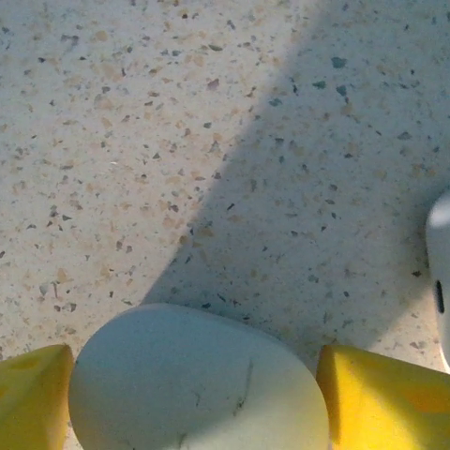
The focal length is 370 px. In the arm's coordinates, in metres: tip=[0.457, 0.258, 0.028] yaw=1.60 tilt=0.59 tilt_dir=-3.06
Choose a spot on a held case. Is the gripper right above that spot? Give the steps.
Held case: pixel (199, 375)
Where the gripper would land: (196, 365)
Gap right in the picture ≈ 0.001 m
Gap up in the picture ≈ 0.002 m
Picture right, in the arm's axes = (cos(yaw), sin(yaw)) = (cos(1.60), sin(1.60)) = (-0.029, 1.000)
Picture up, in the arm's axes = (-sin(yaw), cos(yaw)) = (-1.000, -0.029)
Move = gap right × picture right + gap up × picture up = 0.001 × (-0.029, 1.000) + 0.002 × (-1.000, -0.029) = (-0.002, 0.001) m
New position = tip + move = (0.457, 0.258) + (-0.002, 0.001) = (0.455, 0.259) m
Distance to move = √((-0.002)² + 0.001²) = 0.002 m
Lined up (within 0.02 m)? 0.002 < 0.02, so yes
